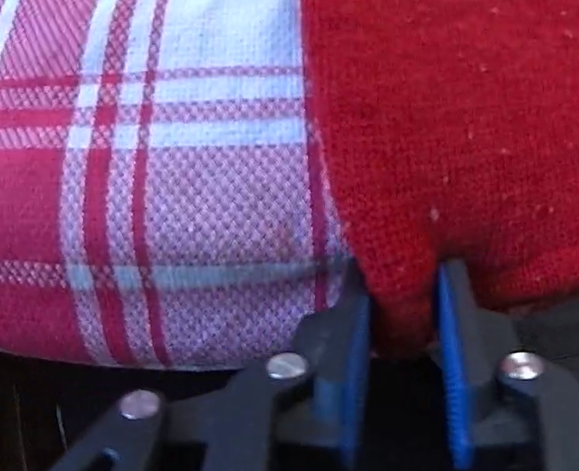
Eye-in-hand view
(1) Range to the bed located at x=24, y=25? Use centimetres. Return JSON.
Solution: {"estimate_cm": 13.1}
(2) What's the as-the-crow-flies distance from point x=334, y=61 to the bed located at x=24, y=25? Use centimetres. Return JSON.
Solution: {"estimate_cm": 10.4}
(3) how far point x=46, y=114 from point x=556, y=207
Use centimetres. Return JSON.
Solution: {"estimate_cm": 14.4}
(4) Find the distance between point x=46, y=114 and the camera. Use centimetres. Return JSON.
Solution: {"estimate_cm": 12.2}
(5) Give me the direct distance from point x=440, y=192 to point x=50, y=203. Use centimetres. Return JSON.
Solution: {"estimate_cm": 10.1}
